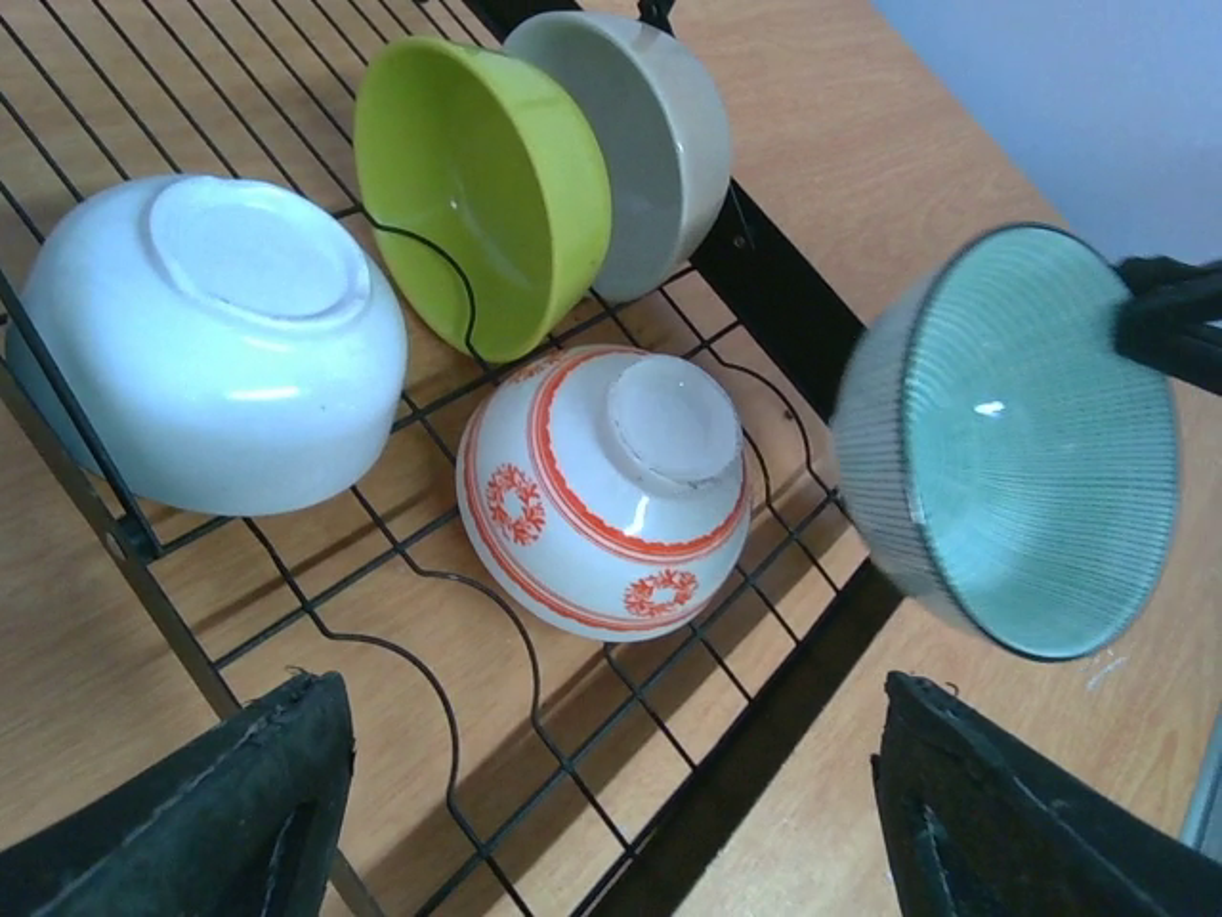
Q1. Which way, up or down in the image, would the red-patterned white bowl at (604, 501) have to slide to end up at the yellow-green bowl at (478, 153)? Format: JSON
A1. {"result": "up"}

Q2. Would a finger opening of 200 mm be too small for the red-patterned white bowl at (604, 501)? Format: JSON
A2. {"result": false}

